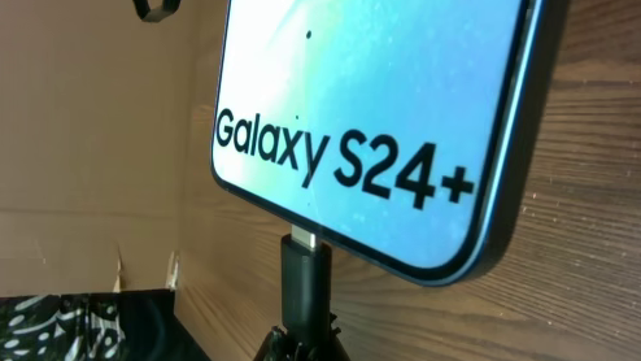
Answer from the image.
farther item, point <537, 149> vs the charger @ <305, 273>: point <537, 149>
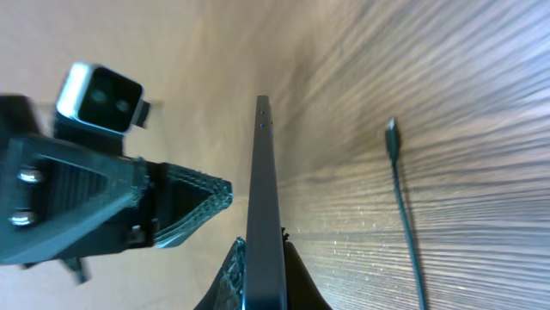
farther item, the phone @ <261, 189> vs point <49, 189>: point <49, 189>
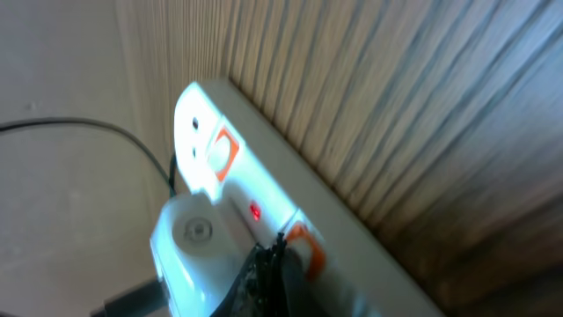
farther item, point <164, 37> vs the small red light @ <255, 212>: point <164, 37>
